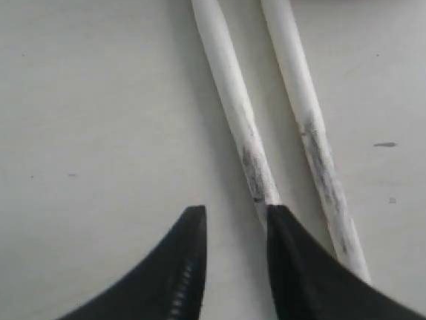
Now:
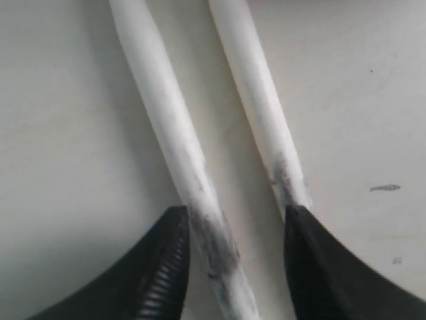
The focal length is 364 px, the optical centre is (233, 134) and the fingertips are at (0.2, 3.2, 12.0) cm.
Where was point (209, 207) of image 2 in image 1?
[257, 149]
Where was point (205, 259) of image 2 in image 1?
[252, 187]
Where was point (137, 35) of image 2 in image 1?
[210, 22]
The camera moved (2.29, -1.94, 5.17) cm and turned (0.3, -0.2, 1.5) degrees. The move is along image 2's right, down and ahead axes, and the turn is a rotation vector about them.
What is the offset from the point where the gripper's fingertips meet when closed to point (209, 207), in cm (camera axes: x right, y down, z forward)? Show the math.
Same point in image 1: (257, 149)
Lens distortion: small
Without the rotation = (257, 149) rotated by (-0.3, 0.2, -1.5) degrees = (259, 150)
Parallax in y = 150 - 207 = -57 px
Pixels from centre = 150 - 134 = 16 px
Depth = (focal length * move down - pixels from centre * move ahead) / parallax = (364 * (-1.94) - 16 * 5.17) / (-57) = (-706.16 - 82.72) / (-57) = -788.88 / (-57) = 13.8 cm
Right of the camera = (x - centre x) * depth / focal length = (209 - 233) * 13.8 / 364 = -0.9 cm
Down from the camera = (y - centre y) * depth / focal length = (207 - 134) * 13.8 / 364 = 2.8 cm
Offset = (right, down, depth) - fingertips = (-0.9, 2.8, 13.8) - (0.2, 3.2, 12.0) = (-1.1, -0.4, 1.8) cm
Between the fingers? no
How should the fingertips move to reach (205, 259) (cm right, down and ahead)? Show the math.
Same point in image 1: (252, 187)
Lens distortion: small
Without the rotation = (252, 187) rotated by (-0.3, 0.2, -1.5) degrees = (255, 188)
Parallax in y = 188 - 259 = -71 px
Pixels from centre = 188 - 134 = 54 px
Depth = (focal length * move down - pixels from centre * move ahead) / parallax = (364 * (-1.94) - 54 * 5.17) / (-71) = (-706.16 - 279.18) / (-71) = -985.34 / (-71) = 13.9 cm
Right of the camera = (x - centre x) * depth / focal length = (205 - 233) * 13.9 / 364 = -1.1 cm
Down from the camera = (y - centre y) * depth / focal length = (259 - 134) * 13.9 / 364 = 4.8 cm
Offset = (right, down, depth) - fingertips = (-1.1, 4.8, 13.9) - (0.2, 3.2, 12.0) = (-1.3, 1.6, 1.9) cm
Between the fingers? no
